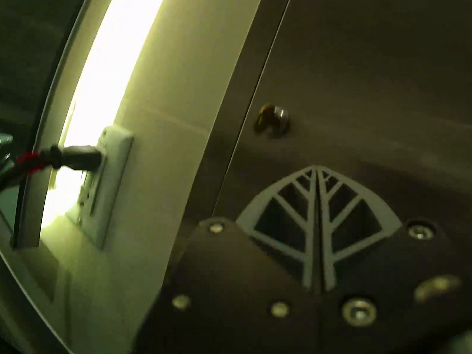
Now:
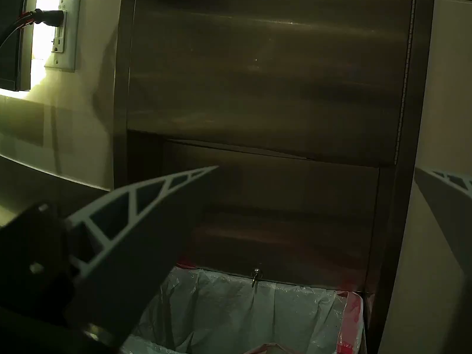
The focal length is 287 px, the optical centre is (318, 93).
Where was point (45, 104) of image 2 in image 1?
[59, 263]
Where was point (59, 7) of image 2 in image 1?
[98, 144]
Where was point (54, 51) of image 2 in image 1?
[80, 204]
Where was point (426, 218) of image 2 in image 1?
out of view
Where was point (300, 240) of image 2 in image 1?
out of view
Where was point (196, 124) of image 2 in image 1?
out of view
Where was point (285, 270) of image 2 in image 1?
out of view
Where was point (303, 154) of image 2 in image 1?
out of view
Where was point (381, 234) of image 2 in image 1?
out of view
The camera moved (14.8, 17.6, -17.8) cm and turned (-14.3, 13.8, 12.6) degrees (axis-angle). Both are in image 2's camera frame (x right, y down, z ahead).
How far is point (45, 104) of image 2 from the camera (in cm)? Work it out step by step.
In image 1: (59, 263)
Lens distortion: too large to triangulate
Estimated depth ≈ 40.8 cm
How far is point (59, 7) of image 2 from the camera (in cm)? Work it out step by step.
In image 1: (98, 144)
Lens distortion: too large to triangulate
Estimated depth ≈ 38.8 cm
